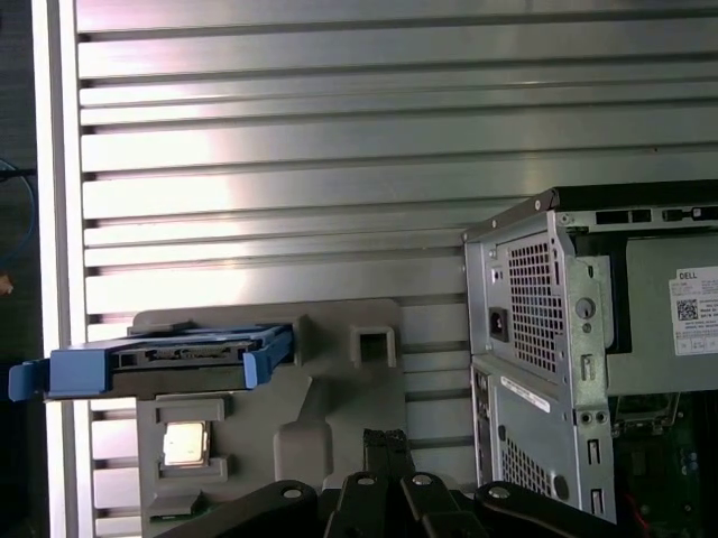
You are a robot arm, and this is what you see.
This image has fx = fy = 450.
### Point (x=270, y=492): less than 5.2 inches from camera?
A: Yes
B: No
A

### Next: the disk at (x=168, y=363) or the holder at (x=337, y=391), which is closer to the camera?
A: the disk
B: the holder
A

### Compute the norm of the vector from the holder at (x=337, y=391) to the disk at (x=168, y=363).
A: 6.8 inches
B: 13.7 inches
A

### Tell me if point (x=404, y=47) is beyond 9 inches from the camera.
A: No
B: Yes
B

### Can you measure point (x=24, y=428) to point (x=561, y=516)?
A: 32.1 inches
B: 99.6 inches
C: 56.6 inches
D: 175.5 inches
C

